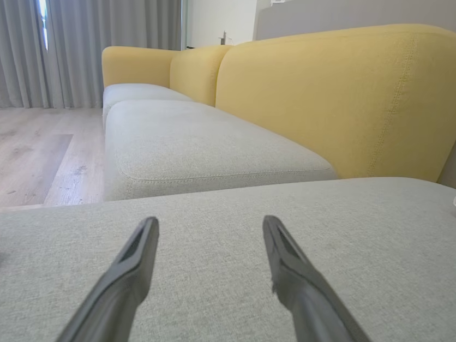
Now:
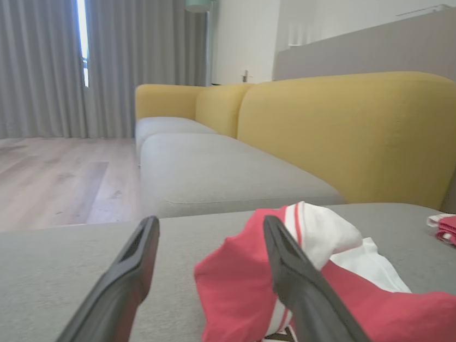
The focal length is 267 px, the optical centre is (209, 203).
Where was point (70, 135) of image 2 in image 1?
[30, 104]
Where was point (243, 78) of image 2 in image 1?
[221, 40]
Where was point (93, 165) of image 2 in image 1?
[55, 138]
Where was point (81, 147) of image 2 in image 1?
[42, 117]
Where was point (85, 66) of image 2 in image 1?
[44, 26]
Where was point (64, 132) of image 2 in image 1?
[24, 102]
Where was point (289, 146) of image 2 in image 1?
[274, 114]
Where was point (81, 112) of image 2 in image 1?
[41, 78]
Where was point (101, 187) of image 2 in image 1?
[64, 162]
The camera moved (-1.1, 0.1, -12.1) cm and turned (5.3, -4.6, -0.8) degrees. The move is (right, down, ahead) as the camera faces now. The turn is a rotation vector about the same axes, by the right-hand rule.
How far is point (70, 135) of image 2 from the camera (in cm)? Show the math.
In image 1: (30, 104)
Lens distortion: small
Without the rotation = (30, 104) rotated by (-5.3, 4.6, 0.8) degrees = (65, 133)
Shift in x = 65 - 70 = -5 px, too small to triangulate
Estimated depth: about 340.8 cm
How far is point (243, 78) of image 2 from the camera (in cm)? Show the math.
In image 1: (221, 40)
Lens distortion: small
Without the rotation = (221, 40) rotated by (-5.3, 4.6, 0.8) degrees = (243, 72)
Shift in y = 72 - 78 = -6 px, too small to triangulate
Estimated depth: about 237.4 cm
